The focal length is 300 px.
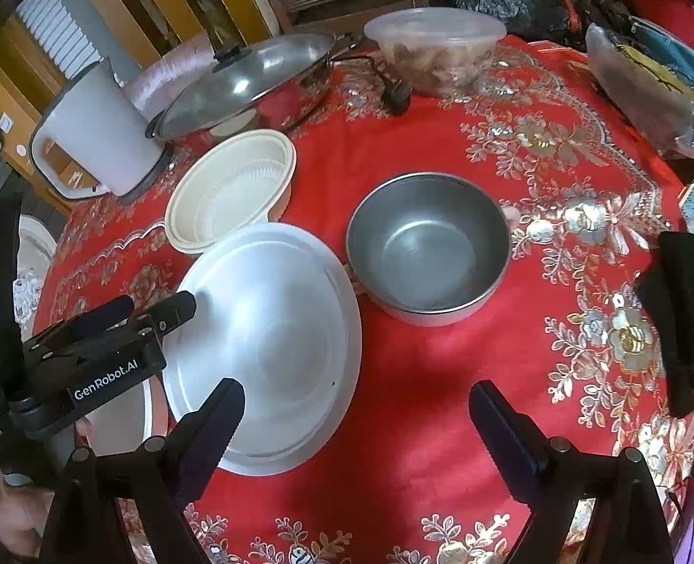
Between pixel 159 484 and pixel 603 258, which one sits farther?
pixel 603 258

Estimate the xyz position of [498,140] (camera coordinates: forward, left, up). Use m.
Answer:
(0.252, -0.152, 0.147)

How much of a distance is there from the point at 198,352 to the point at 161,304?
6.2 cm

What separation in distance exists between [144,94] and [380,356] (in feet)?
3.468

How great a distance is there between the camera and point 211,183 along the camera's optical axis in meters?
0.302

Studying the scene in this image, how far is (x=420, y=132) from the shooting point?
281 mm

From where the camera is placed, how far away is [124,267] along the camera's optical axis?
331 mm

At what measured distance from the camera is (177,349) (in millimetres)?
190

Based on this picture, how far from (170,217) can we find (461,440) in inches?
12.52

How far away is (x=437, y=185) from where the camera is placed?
0.196 m

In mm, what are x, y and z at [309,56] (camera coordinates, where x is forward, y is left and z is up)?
(320, 52, 308)

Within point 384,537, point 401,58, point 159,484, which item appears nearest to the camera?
point 159,484

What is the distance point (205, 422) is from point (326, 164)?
27.0 centimetres

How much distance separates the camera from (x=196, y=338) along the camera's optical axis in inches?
7.91

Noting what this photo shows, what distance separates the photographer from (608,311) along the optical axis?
16.0 cm

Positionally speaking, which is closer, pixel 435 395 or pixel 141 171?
pixel 435 395

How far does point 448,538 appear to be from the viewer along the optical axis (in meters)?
0.130

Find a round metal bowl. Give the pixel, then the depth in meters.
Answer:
(426, 246), 0.215 meters
